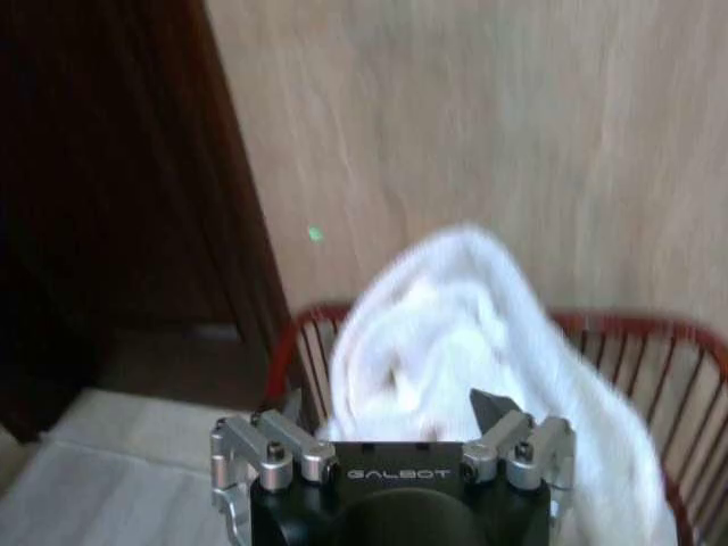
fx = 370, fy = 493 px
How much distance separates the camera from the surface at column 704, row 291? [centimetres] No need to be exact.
31 cm.

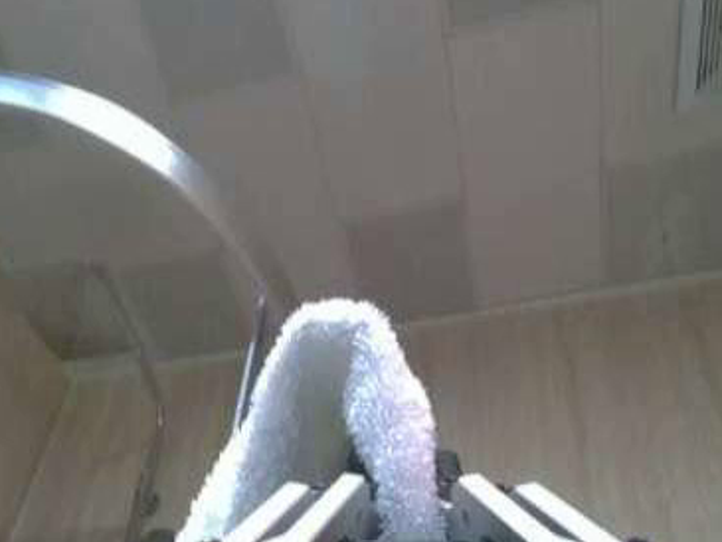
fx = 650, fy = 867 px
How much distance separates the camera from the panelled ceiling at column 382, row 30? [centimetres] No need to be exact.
104 cm.

